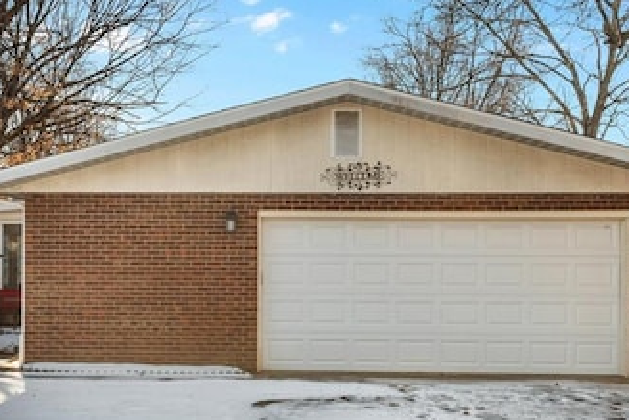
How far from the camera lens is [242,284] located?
31.4 ft

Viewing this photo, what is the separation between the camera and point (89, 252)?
9.42 metres

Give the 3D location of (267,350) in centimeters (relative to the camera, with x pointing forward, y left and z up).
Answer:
(960, 64, -188)

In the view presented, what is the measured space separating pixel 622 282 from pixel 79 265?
712cm

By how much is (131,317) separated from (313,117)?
3586 millimetres

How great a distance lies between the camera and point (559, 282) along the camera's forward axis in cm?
994

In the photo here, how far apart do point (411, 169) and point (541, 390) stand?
318 cm

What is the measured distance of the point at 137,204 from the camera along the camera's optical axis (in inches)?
375

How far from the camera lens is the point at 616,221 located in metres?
10.1

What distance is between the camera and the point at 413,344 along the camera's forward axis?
976cm

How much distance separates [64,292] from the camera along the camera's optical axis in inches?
369

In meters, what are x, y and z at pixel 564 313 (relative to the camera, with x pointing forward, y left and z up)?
(9.93, -3.25, -1.39)

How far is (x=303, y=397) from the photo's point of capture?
7797 millimetres

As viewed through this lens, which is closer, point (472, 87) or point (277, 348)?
point (277, 348)

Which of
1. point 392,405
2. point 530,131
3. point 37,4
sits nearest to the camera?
point 392,405

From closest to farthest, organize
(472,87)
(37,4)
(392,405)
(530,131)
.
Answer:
(392,405), (530,131), (37,4), (472,87)

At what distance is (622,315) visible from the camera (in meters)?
9.92

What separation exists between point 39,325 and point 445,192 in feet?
18.7

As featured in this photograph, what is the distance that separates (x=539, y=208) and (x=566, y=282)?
1.05 metres

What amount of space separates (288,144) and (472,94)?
16.5 m

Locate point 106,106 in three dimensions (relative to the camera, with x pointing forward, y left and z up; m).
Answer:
(19.96, 5.81, 2.88)

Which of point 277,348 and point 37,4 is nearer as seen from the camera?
point 277,348
